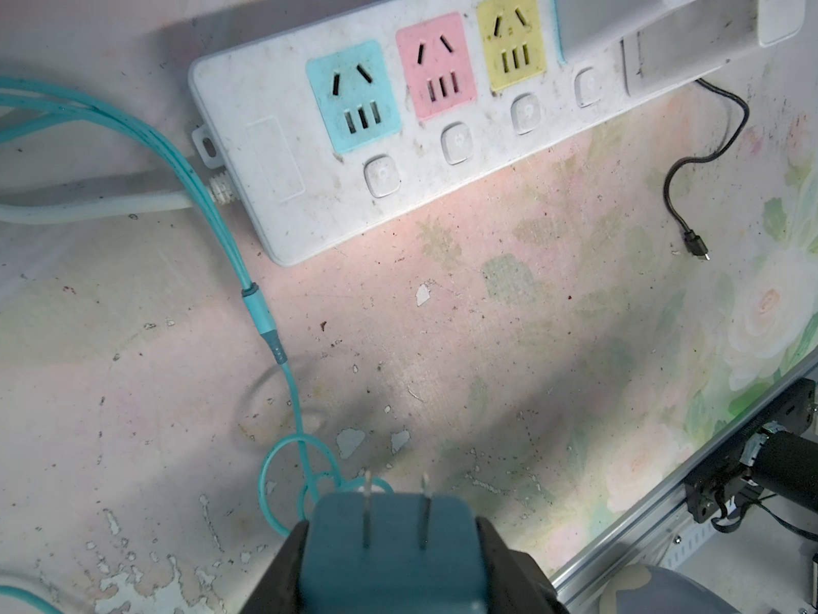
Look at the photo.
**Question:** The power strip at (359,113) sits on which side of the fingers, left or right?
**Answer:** left

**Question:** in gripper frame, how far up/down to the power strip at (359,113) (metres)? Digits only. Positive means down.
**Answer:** -0.098

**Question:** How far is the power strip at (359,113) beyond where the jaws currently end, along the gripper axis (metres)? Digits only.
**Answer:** 0.105

